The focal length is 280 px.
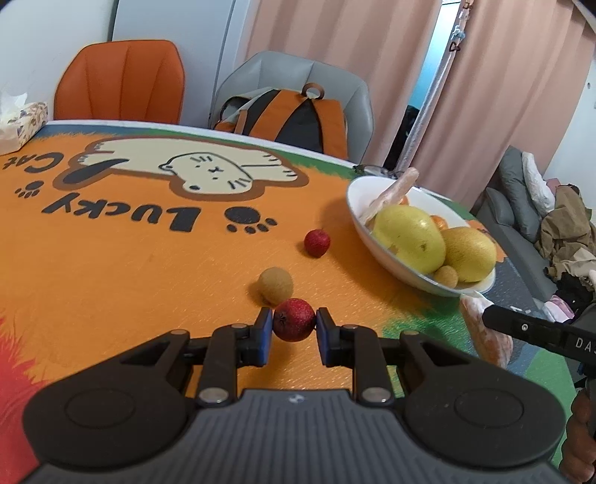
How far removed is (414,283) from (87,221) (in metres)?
0.311

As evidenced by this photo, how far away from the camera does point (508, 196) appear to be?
1566 millimetres

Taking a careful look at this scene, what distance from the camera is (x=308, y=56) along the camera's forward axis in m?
1.172

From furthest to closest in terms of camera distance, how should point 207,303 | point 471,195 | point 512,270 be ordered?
point 471,195 > point 512,270 > point 207,303

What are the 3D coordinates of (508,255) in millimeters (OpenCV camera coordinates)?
(1360, 47, 1389)

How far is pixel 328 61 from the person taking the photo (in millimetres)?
1188

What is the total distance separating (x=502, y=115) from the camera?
129.9 centimetres

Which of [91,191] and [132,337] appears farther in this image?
[91,191]

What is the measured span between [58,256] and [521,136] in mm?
2414

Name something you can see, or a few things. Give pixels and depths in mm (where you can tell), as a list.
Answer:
- held segment [484, 331]: 172 mm
- backpack [283, 115]: 653 mm
- tan round fruit [276, 286]: 196 mm
- orange chair [119, 80]: 679 mm
- tissue pack [21, 121]
- small dark red fruit [294, 319]: 141 mm

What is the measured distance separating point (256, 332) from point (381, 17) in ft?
5.211

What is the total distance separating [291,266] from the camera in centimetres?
24.2

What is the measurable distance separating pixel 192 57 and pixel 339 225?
2.999 feet

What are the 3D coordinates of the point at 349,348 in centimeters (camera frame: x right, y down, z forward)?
(2.1, 3.9, 10.2)

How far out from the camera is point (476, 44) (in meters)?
0.996

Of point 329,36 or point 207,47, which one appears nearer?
point 207,47

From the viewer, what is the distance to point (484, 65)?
1.080m

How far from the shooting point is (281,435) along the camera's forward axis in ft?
0.155
